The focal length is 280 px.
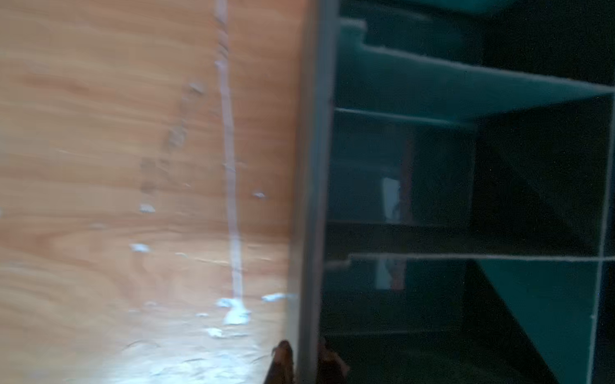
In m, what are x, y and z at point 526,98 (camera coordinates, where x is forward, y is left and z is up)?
(0.119, -0.093, 0.037)

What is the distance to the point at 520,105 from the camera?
128 millimetres

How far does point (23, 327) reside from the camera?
12.8 centimetres

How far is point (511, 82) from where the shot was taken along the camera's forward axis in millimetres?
103

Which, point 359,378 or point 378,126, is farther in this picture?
point 378,126

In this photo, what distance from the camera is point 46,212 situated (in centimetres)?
12.9

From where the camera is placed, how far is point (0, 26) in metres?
0.122

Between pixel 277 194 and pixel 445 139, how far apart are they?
0.103 meters

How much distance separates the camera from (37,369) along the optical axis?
0.427 feet

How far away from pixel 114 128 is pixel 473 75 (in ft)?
0.510

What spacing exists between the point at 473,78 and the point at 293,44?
8.9 cm

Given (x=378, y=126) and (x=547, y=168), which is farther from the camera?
(x=378, y=126)

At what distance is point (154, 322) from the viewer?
140 millimetres

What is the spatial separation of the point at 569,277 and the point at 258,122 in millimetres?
152

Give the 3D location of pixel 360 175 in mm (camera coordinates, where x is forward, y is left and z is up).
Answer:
(155, -29, 9)

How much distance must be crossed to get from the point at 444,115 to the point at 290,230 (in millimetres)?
102

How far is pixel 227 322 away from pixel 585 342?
155mm

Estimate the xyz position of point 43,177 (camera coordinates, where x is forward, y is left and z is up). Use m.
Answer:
(0.128, 0.122, 0.006)

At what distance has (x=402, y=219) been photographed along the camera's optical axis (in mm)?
160

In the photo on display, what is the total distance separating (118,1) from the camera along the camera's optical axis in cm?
13.1
